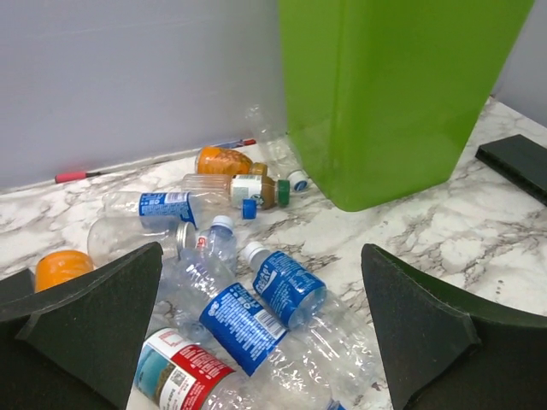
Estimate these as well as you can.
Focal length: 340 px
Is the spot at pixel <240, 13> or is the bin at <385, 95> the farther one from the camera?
spot at pixel <240, 13>

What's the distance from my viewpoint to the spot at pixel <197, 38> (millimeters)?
566

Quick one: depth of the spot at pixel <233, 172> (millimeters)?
554

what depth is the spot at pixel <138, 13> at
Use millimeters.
518

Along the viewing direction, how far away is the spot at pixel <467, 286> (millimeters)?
428

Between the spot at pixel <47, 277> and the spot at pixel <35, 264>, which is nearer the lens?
spot at pixel <47, 277>

